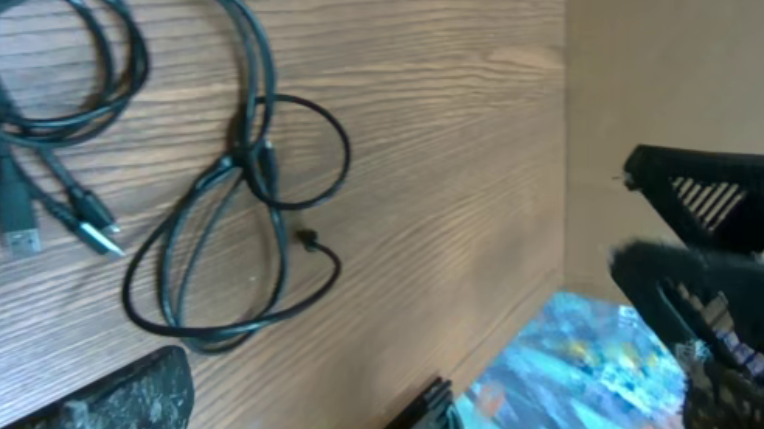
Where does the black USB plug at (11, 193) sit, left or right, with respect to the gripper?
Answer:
Should be left.
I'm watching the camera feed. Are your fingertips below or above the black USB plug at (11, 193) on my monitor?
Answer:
The fingertips appear below the black USB plug at (11, 193) in the frame.
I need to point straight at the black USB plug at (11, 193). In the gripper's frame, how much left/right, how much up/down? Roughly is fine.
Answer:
Move the gripper 210 mm to the left and 32 mm down.
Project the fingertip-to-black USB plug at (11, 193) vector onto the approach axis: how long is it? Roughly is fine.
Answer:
Something like 148 mm.
